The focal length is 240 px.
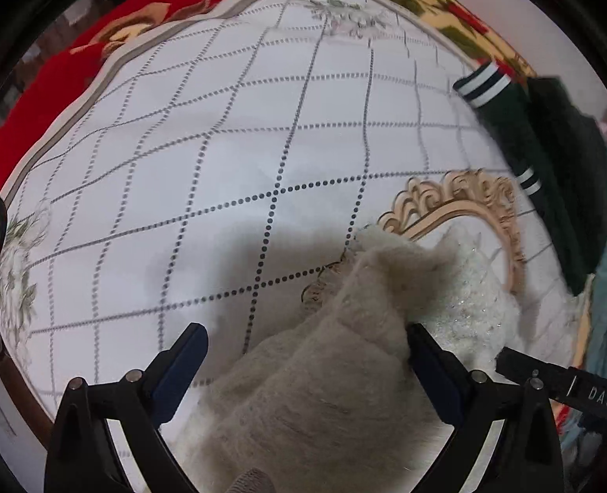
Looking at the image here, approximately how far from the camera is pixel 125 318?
3.89 inches

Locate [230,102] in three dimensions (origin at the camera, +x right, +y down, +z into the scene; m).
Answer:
(-0.056, -0.112, 0.155)

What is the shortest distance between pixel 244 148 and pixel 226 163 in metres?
0.016

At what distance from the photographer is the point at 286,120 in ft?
0.512

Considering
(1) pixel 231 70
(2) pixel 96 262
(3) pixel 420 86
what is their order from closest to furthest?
(2) pixel 96 262 < (1) pixel 231 70 < (3) pixel 420 86

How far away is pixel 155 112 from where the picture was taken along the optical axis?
142 mm

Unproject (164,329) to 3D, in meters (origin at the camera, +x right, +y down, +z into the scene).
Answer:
(-0.073, 0.043, 0.105)

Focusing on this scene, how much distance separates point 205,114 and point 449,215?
200mm

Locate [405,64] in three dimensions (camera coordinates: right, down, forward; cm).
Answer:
(12.5, -22.5, 21.1)

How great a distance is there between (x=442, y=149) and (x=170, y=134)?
0.717 feet

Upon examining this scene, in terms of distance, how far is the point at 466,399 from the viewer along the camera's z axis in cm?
5.1

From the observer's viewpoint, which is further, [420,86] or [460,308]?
[420,86]

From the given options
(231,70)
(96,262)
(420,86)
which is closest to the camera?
(96,262)

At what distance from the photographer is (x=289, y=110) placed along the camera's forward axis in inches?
6.33

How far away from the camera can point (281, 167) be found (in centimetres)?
13.8

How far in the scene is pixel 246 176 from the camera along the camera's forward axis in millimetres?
132

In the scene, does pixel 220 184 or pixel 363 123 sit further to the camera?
pixel 363 123

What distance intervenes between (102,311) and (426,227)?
21.2 cm

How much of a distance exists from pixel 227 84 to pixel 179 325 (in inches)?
7.20

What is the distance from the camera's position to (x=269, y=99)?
161mm

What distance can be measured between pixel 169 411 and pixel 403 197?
0.172 m

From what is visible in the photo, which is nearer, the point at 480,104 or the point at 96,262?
the point at 96,262

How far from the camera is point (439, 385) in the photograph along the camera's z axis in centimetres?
6.7
